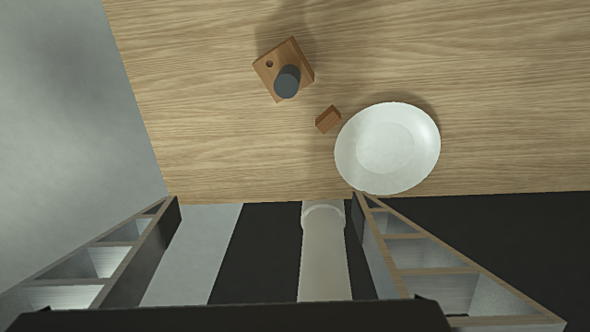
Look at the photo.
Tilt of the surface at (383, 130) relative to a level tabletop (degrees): 0
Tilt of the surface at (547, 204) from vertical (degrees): 0
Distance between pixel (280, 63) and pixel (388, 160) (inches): 10
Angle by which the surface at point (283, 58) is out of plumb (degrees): 90
